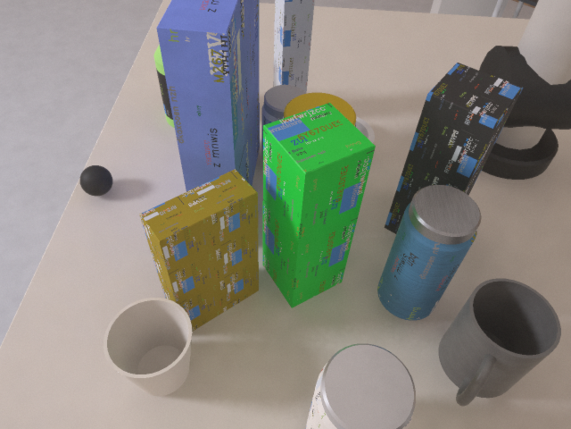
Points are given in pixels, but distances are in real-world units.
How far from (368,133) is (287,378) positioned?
0.372 metres

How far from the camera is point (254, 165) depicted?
63.7 centimetres

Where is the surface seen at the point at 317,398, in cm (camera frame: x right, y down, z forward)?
(2.3, 13.5, 34.0)

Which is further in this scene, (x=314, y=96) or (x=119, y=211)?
(x=119, y=211)

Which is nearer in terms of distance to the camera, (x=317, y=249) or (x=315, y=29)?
(x=317, y=249)

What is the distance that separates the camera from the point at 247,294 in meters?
0.511

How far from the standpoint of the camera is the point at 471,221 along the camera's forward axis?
400 millimetres

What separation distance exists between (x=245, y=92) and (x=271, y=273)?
20.2 centimetres

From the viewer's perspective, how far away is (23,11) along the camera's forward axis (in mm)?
2464

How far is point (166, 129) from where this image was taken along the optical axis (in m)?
0.697

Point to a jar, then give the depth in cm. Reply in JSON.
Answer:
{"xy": [427, 250], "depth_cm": 40.8}

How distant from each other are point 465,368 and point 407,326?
7.9 cm

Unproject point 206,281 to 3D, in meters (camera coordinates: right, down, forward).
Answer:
(-0.075, 0.064, 0.440)

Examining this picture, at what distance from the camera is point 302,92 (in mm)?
591

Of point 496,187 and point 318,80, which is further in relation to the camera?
point 318,80

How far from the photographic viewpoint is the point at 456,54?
870mm

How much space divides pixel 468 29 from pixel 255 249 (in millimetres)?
742

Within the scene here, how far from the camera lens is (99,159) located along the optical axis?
0.649m
